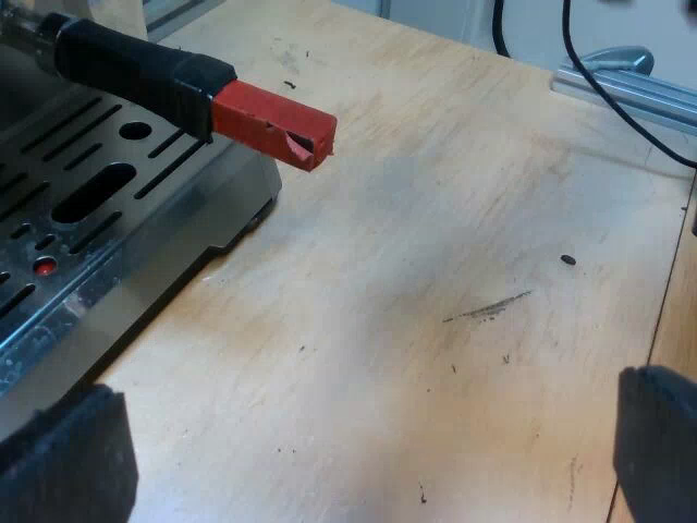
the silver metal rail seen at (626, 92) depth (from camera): 55.9 centimetres.
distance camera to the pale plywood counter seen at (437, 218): 45.8 centimetres.
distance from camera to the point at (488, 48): 128.4 centimetres.
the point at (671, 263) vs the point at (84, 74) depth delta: 17.1 centimetres.
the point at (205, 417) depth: 33.4 centimetres.
